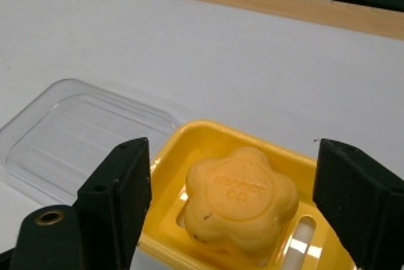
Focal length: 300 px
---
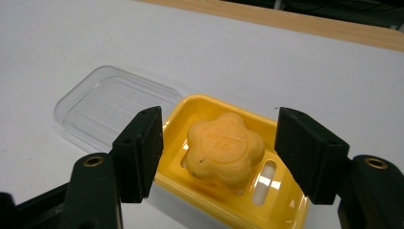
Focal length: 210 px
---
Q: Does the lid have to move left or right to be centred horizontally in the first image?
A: right
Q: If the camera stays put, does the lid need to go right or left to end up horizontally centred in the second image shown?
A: right
